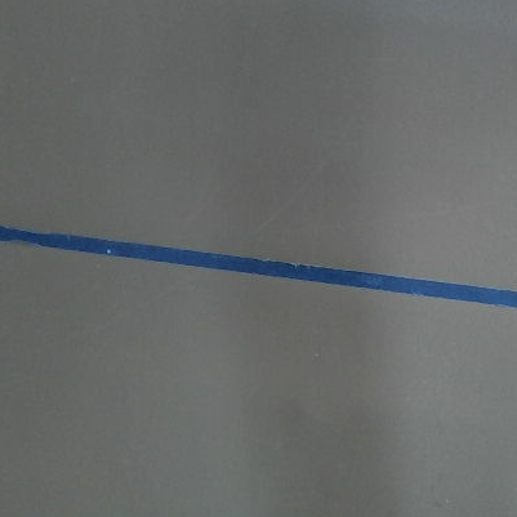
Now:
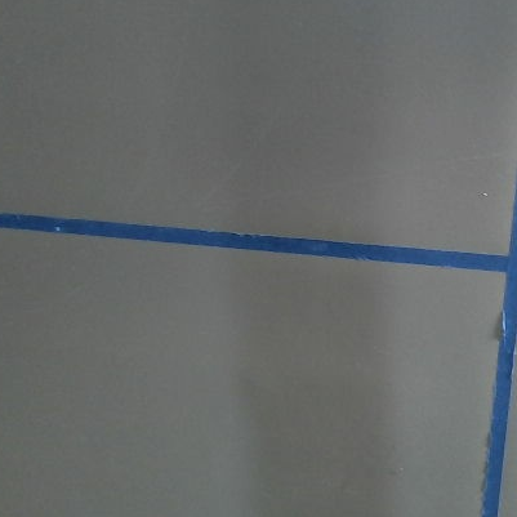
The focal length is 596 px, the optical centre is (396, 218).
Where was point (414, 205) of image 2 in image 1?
[471, 243]
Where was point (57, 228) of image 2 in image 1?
[108, 251]
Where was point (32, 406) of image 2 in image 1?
[75, 428]
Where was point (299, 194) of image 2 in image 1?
[356, 227]
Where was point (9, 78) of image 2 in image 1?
[64, 97]
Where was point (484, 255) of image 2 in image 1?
out of view
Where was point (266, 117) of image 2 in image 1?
[326, 150]
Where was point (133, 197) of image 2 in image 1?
[187, 224]
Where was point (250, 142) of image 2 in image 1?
[309, 174]
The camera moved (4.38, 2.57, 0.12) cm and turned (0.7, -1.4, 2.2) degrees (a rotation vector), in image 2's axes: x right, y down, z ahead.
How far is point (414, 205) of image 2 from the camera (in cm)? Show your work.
Same point in image 1: (471, 243)
Lens distortion: small
Without the rotation = (471, 243) rotated by (-0.7, 1.4, -2.2) degrees = (487, 247)
Parallax in x = 487 - 414 = 73 px
Pixels from centre = 487 - 396 = 91 px
Depth = (focal length * move right - pixels from centre * move ahead) / parallax = (596 * 4.38 - 91 * 0.12) / 73 = (2610.48 - 10.92) / 73 = 2599.56 / 73 = 35.6 cm
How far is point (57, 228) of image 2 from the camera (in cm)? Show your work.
Same point in image 1: (108, 251)
Lens distortion: small
Without the rotation = (108, 251) rotated by (-0.7, 1.4, -2.2) degrees = (127, 269)
Parallax in x = 127 - 57 = 70 px
Pixels from centre = 127 - 396 = -269 px
Depth = (focal length * move right - pixels from centre * move ahead) / parallax = (596 * 4.38 - (-269) * 0.12) / 70 = (2610.48 - (-32.28)) / 70 = 2642.76 / 70 = 37.8 cm
